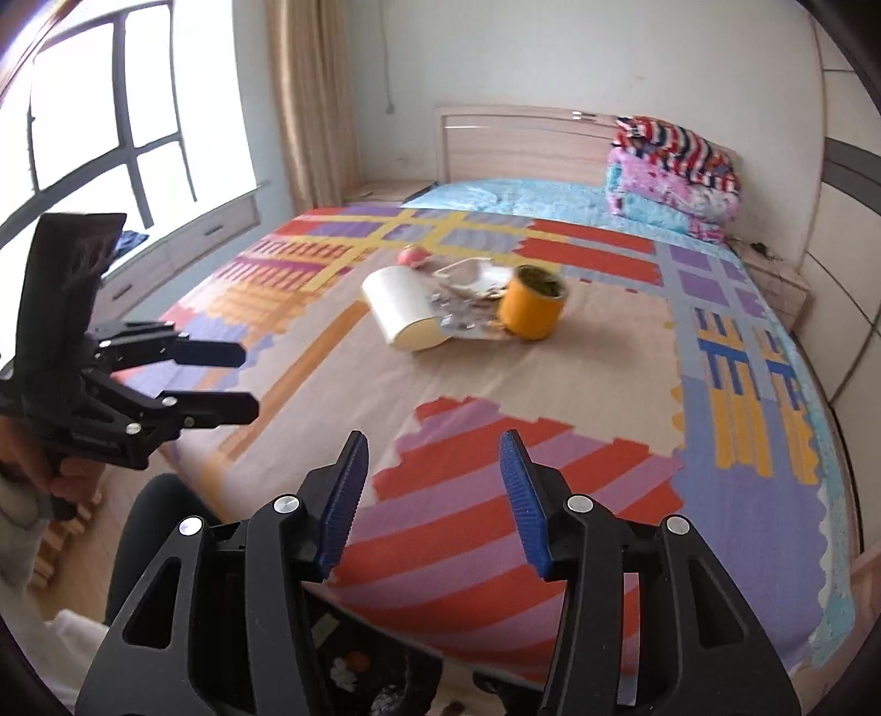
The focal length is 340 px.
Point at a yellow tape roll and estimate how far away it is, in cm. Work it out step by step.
Pixel: (531, 306)
Edges: (505, 291), (560, 315)
Span in pixels = √((560 − 505)² + (315 − 291)²) = 60 px
Actual span ≈ 4.3 cm
Depth = focal length × actual span ÷ span in pixels = 340 × 4.3 ÷ 60 = 24.4 cm
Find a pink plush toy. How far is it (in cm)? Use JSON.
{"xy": [413, 255], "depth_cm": 33.0}
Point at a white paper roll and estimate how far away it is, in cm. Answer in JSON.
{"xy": [404, 316], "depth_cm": 23.7}
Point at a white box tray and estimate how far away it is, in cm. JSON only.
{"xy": [468, 272], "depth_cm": 30.3}
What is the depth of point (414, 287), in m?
0.263
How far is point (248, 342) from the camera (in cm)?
28.0
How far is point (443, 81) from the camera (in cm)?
131.6
